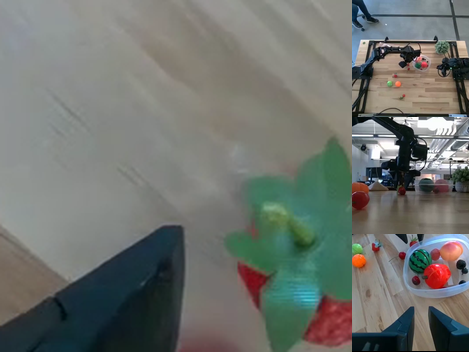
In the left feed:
### Straight-line distance, the toy strawberry at pixel (322,280) to the spot at pixel (248,301)?
(A) 0.04m
(B) 0.07m
(C) 0.21m
(D) 0.12m
A

### Would you say the toy strawberry at pixel (322,280) or the spot at pixel (227,338) is farther from the camera?
(A) the toy strawberry at pixel (322,280)
(B) the spot at pixel (227,338)
B

### Distance from the spot at pixel (138,279) to the spot at pixel (134,343) in m? Round it.
0.01m

### Need depth of the spot at pixel (66,39) from the camera.
(A) 0.12m
(B) 0.03m
(C) 0.06m
A

### between the spot at pixel (134,343) and the spot at pixel (248,301) which is further from camera
(A) the spot at pixel (134,343)
(B) the spot at pixel (248,301)
B

### How much farther off is the spot at pixel (125,164) than the spot at pixel (111,333)?
(A) 0.03m
(B) 0.06m
B

### I'd like to know the distance between the spot at pixel (66,39) and the spot at pixel (227,338).
(A) 0.08m
(B) 0.02m
(C) 0.04m
A

### depth of the spot at pixel (138,279)
(A) 0.06m
(B) 0.03m
(C) 0.08m
(D) 0.04m
C

